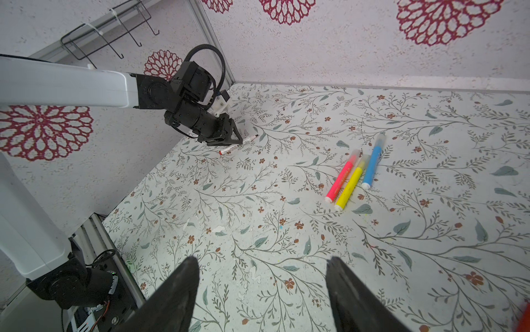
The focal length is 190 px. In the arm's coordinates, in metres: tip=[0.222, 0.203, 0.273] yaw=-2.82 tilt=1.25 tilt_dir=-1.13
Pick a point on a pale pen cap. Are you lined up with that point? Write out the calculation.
Pale pen cap: at (381, 139)
Spot straight below the gripper: (324, 319)
Gap right in the picture ~ 0.193 m
Gap up in the picture ~ 0.285 m
Picture right, in the arm's axes = (cos(yaw), sin(yaw)) = (cos(-2.82), sin(-2.82)) = (-0.949, -0.316)
Picture up, in the arm's axes = (-sin(yaw), cos(yaw)) = (0.316, -0.949)
Move = gap right * picture right + gap up * picture up = 0.193 * (-0.949, -0.316) + 0.285 * (0.316, -0.949) = (-0.093, -0.331) m
Goal = tip + move = (0.222, 0.203) + (-0.093, -0.331) = (0.129, -0.128) m
Distance to move = sqrt((-0.093)**2 + (-0.331)**2) = 0.344 m
Lined up (within 0.02 m)? 0.344 >= 0.02, so no
